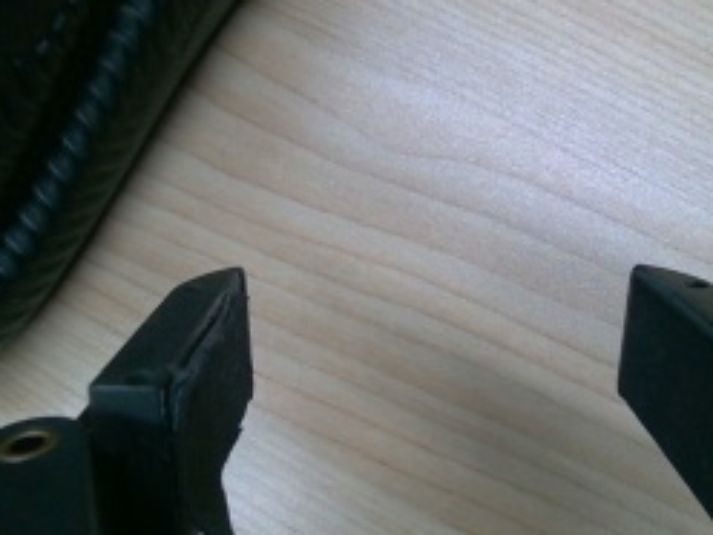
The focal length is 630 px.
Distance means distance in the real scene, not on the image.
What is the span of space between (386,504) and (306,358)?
1.39 inches

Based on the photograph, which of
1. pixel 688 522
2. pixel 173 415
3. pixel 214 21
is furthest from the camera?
pixel 214 21

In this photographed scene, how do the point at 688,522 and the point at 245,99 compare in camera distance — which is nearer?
the point at 688,522

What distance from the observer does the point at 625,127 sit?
142 mm

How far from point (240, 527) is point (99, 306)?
0.193 feet

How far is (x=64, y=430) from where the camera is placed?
6.8 centimetres

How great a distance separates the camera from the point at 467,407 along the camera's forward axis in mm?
133

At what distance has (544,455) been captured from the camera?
130 millimetres

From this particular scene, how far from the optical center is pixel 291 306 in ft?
0.463

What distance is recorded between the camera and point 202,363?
0.074m

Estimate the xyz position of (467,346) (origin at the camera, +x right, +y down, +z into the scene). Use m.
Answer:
(0.024, 0.017, 0.136)

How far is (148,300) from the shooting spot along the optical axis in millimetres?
145

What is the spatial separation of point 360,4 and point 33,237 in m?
0.092

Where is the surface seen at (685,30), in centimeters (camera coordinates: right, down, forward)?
(7.9, -5.7, 14.5)

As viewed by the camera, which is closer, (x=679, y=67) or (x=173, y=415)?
(x=173, y=415)

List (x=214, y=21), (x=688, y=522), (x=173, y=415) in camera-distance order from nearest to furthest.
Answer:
1. (x=173, y=415)
2. (x=688, y=522)
3. (x=214, y=21)

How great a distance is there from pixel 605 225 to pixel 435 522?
2.92 inches

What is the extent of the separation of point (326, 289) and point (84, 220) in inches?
2.12

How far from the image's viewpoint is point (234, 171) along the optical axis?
14.9 cm

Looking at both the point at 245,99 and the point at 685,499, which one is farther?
the point at 245,99

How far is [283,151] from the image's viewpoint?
14.8 cm

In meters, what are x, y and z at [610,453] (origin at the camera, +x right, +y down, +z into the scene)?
(0.054, 0.039, 0.129)

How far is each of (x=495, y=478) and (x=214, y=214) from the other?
8.6cm
